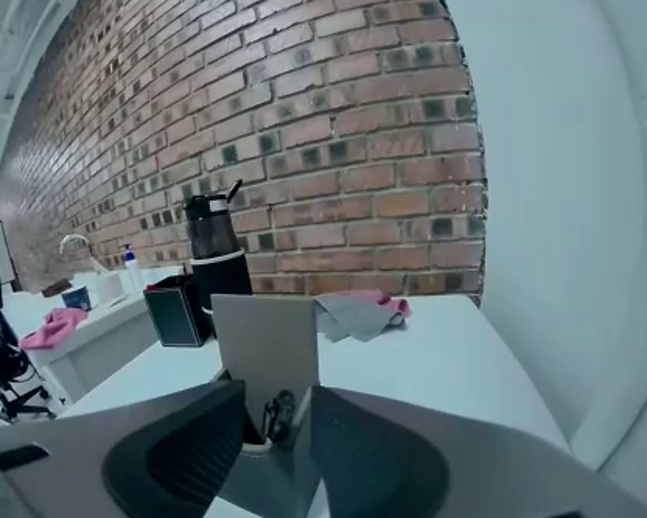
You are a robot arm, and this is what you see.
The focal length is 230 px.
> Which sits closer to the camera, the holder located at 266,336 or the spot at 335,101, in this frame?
holder located at 266,336
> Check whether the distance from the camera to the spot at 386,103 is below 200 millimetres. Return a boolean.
False
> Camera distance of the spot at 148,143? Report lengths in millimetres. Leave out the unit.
590
